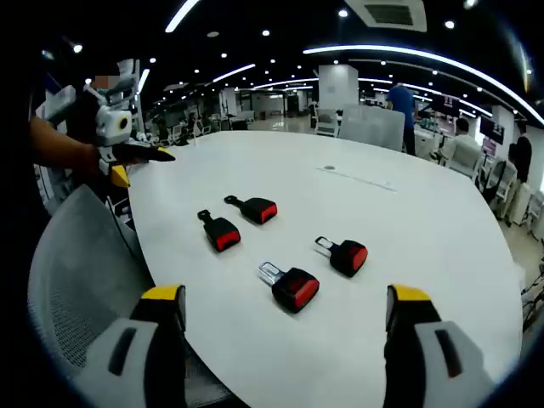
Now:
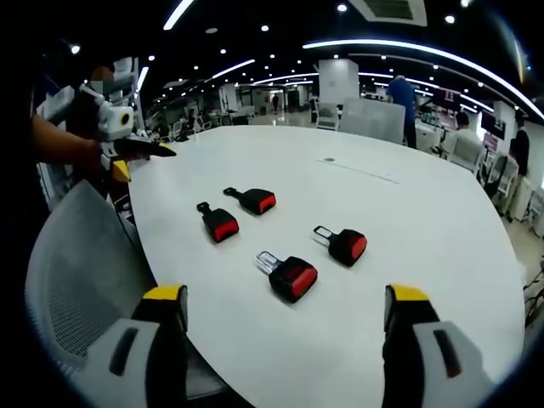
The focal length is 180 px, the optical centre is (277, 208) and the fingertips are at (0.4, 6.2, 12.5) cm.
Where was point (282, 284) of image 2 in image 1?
[285, 296]
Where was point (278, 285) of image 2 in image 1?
[281, 296]
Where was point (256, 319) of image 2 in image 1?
[259, 329]
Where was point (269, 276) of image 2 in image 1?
[271, 287]
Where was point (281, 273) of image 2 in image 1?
[284, 284]
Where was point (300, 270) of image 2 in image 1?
[302, 282]
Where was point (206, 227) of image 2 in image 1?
[208, 236]
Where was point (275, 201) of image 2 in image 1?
[277, 210]
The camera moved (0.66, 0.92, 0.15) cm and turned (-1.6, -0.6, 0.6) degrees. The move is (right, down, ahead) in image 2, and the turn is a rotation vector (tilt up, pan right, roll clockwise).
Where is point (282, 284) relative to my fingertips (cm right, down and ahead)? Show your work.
In image 1: (285, 296)
Lens distortion: small
Without the rotation = (285, 296) rotated by (1.6, 0.6, -0.6) degrees = (288, 290)
Parallax in x = 288 - 282 = 6 px, too small to triangulate
Depth ≈ 19.6 cm
Right of the camera ≈ 0.6 cm
Down from the camera ≈ 9.0 cm
Offset = (right, down, depth) - fingertips = (0.6, 9.0, 19.6) - (0.4, 6.2, 12.5) = (0.2, 2.8, 7.1) cm
Is that point where the fingertips would close? no
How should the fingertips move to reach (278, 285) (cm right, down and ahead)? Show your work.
In image 1: (281, 296)
Lens distortion: small
Without the rotation = (281, 296) rotated by (1.6, 0.6, -0.6) degrees = (284, 290)
Parallax in x = 284 - 278 = 6 px, too small to triangulate
Depth ≈ 20.0 cm
Right of the camera ≈ 0.1 cm
Down from the camera ≈ 9.2 cm
Offset = (right, down, depth) - fingertips = (0.1, 9.2, 20.0) - (0.4, 6.2, 12.5) = (-0.3, 3.0, 7.5) cm
Is that point where the fingertips would close? no
